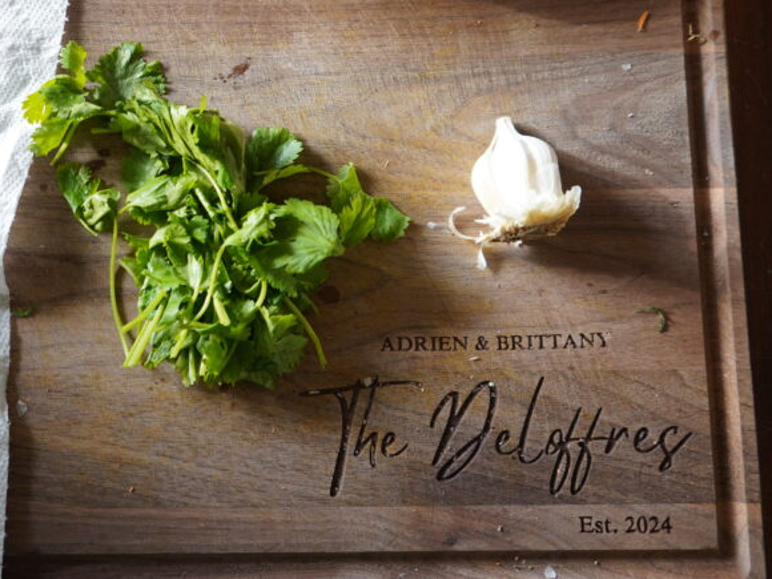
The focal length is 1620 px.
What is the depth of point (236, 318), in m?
0.649
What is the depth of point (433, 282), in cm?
68.0
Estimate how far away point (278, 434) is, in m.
0.674
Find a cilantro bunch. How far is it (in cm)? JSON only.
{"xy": [201, 220], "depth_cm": 65.3}
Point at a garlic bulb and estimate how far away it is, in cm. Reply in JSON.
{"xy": [519, 188], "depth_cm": 65.9}
